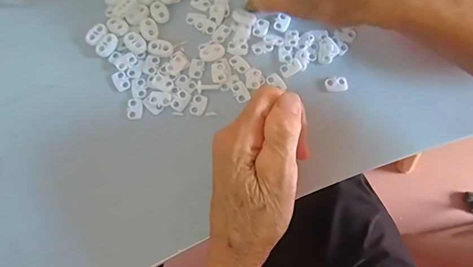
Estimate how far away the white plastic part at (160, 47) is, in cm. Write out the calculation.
Edge pixels: (148, 44), (173, 51)
Real size ≈ 2.3 cm
Apparent size = √((173 - 148)² + (51 - 44)²) = 26 px
Focal length ≈ 360 px
Distance = focal length × real size / apparent size = 360 × 2.3 / 26 = 31.8 cm
